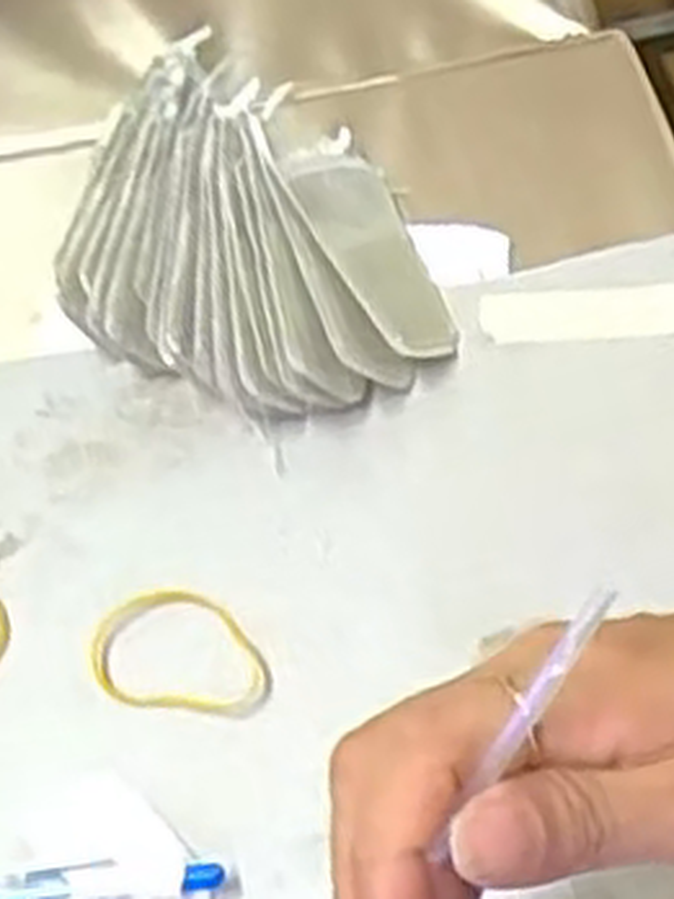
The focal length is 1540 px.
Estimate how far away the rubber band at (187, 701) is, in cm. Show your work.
Edge pixels: (88, 650), (270, 668)
Actual size ≈ 5.1 cm
Size in pixels = √((270 − 88)² + (668 − 650)²) = 183 px
Distance = focal length × actual size / size in pixels = 1540 × 5.1 / 183 = 42.9 cm
